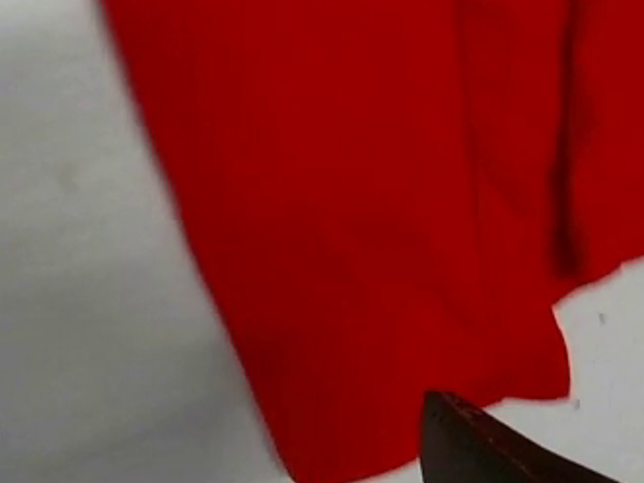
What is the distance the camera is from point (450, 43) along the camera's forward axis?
0.203 meters

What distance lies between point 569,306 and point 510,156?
0.220 feet

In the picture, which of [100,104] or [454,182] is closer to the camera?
[100,104]

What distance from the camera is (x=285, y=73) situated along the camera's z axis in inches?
7.33

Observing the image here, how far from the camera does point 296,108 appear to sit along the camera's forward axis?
19.0 cm

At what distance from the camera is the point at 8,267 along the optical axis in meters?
0.174

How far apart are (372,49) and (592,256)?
10.4 cm

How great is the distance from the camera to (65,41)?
6.46 inches

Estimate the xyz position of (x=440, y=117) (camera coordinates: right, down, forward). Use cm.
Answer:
(3.0, -3.2, 20.8)

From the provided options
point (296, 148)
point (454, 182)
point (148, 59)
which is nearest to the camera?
point (148, 59)

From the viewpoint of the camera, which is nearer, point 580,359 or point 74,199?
point 74,199

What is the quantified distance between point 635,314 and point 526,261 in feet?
0.216

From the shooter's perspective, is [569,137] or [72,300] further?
[569,137]

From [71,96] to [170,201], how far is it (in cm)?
3.5

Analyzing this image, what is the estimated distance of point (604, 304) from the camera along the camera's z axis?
272mm

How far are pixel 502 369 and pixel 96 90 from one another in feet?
0.504

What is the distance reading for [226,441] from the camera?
221 mm

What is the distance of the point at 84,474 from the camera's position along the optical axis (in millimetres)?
202

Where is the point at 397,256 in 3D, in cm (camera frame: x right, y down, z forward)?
(2.1, 0.4, 21.8)

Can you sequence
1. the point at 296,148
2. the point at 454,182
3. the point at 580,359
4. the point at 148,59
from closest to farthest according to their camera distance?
the point at 148,59
the point at 296,148
the point at 454,182
the point at 580,359

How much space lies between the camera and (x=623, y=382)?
292mm

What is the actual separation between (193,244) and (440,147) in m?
0.071

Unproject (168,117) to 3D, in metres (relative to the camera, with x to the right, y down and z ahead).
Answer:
(-0.036, -0.028, 0.178)
